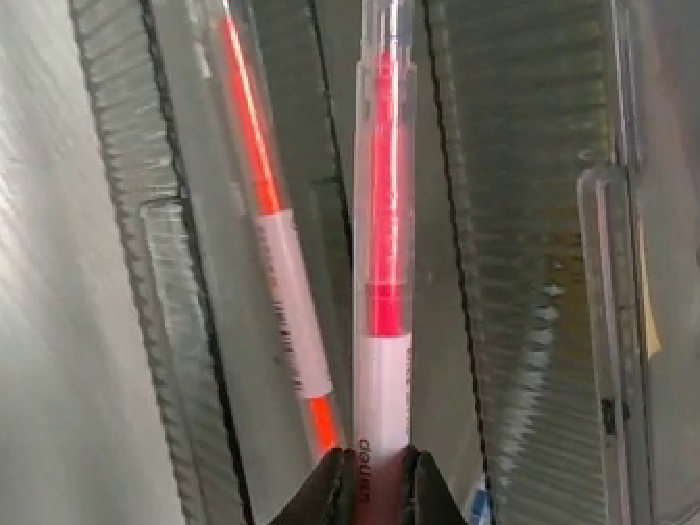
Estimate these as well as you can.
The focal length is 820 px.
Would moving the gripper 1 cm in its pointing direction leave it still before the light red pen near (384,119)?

yep

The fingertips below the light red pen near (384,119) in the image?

yep

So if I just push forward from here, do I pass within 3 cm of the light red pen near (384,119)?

nope

